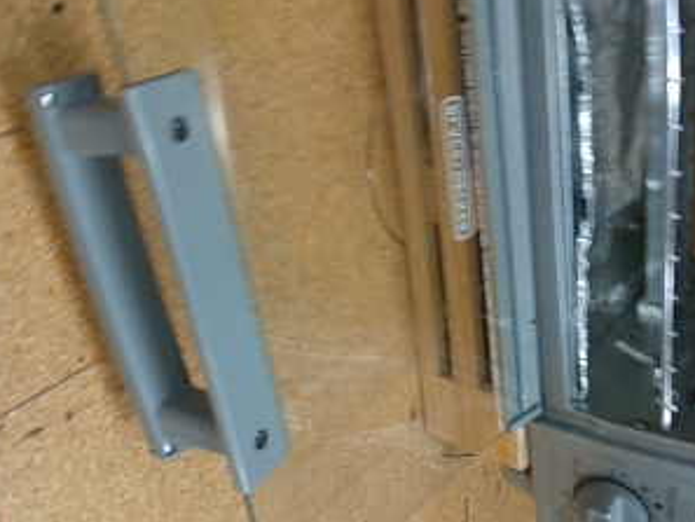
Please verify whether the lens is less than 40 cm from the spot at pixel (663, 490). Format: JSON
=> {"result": true}
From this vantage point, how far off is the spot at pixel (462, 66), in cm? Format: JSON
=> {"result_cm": 29.6}
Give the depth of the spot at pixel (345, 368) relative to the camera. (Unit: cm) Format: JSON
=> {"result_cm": 36.0}
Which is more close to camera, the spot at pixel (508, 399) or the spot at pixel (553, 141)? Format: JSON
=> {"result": "spot at pixel (553, 141)"}
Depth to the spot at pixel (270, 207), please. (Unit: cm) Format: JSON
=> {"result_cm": 30.4}
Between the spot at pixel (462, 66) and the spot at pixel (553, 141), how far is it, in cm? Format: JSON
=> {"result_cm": 5.1}
